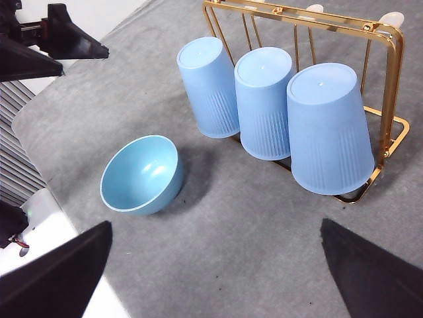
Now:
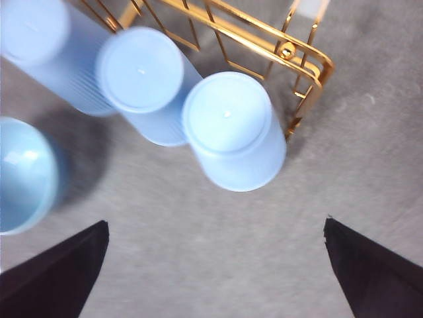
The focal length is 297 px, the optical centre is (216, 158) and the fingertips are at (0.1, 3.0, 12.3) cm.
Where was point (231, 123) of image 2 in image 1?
[324, 89]
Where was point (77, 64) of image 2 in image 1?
[219, 80]
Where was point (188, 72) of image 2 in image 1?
[293, 68]
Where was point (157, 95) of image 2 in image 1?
[269, 78]
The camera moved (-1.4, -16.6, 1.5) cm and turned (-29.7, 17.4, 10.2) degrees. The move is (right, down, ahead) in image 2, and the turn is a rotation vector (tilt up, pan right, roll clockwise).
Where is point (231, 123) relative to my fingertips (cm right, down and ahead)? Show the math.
Same point in image 1: (324, 89)
Lens distortion: small
Corrected for the turn = (324, 89) rotated by (29.7, -17.4, -10.2) degrees = (213, -121)
Shift in y = -121 - 123 = -244 px
Pixels from centre = -121 - 158 = -279 px
Depth = (focal length * move down - pixels from centre * move ahead) / shift = (297 * (-16.6) - (-279) * 1.5) / (-244) = (-4930.2 - (-418.5)) / (-244) = -4511.7 / (-244) = 18.5 cm
Right of the camera = (x - centre x) * depth / focal length = (231 - 216) * 18.5 / 297 = 0.9 cm
Down from the camera = (y - centre y) * depth / focal length = (123 - 158) * 18.5 / 297 = -2.2 cm
Offset = (right, down, depth) - fingertips = (0.9, -2.2, 18.5) - (0.1, 3.0, 12.3) = (0.8, -5.2, 6.2) cm
Between the fingers? no
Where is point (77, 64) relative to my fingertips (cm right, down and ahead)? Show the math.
Same point in image 1: (219, 80)
Lens distortion: small
Corrected for the turn = (219, 80) rotated by (29.7, -17.4, -10.2) degrees = (69, -136)
Shift in y = -136 - 64 = -200 px
Pixels from centre = -136 - 158 = -294 px
Depth = (focal length * move down - pixels from centre * move ahead) / shift = (297 * (-16.6) - (-294) * 1.5) / (-200) = (-4930.2 - (-441)) / (-200) = -4489.2 / (-200) = 22.4 cm
Right of the camera = (x - centre x) * depth / focal length = (77 - 216) * 22.4 / 297 = -10.5 cm
Down from the camera = (y - centre y) * depth / focal length = (64 - 158) * 22.4 / 297 = -7.1 cm
Offset = (right, down, depth) - fingertips = (-10.5, -7.1, 22.4) - (0.1, 3.0, 12.3) = (-10.6, -10.1, 10.1) cm
Between the fingers? no
